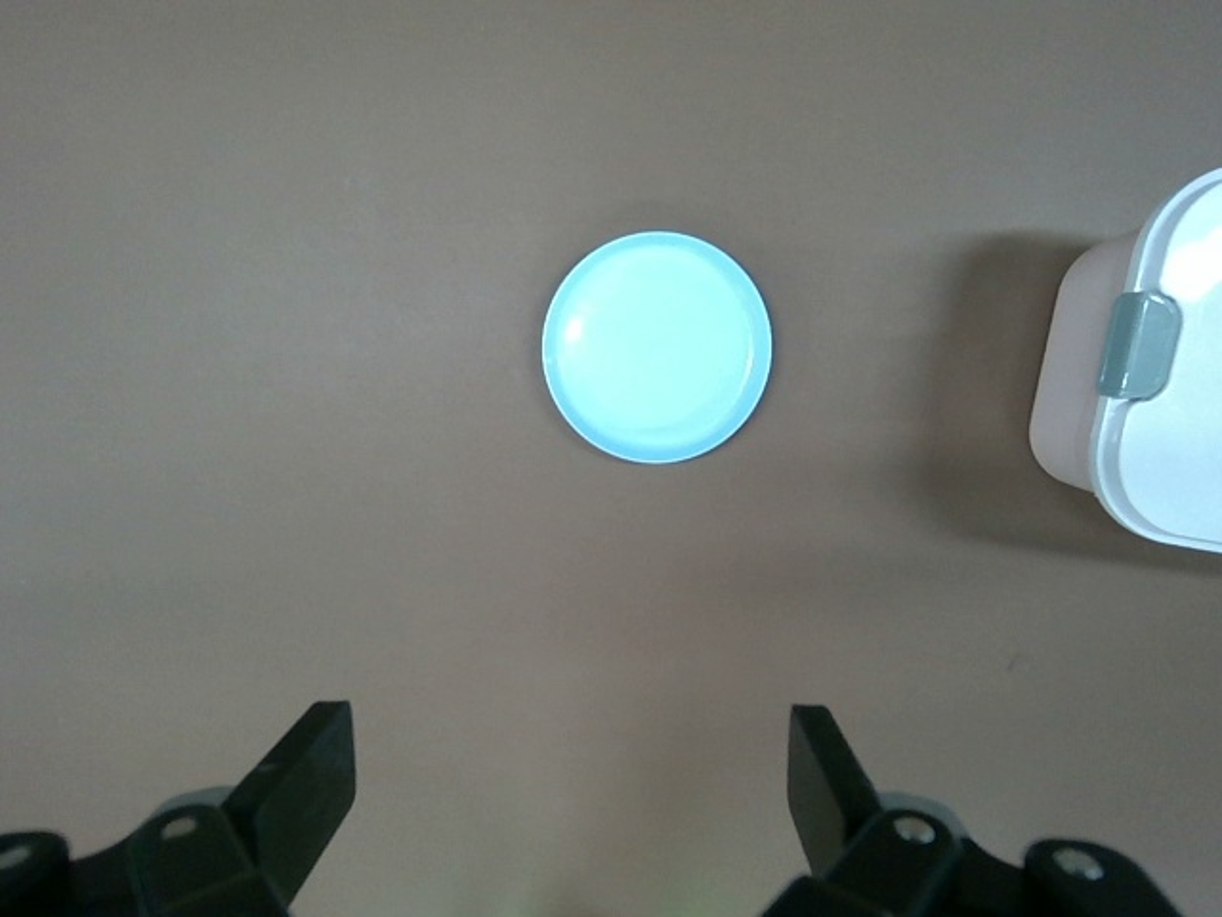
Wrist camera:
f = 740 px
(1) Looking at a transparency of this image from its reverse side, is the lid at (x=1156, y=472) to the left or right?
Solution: Left
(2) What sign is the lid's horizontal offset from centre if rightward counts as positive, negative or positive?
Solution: Positive
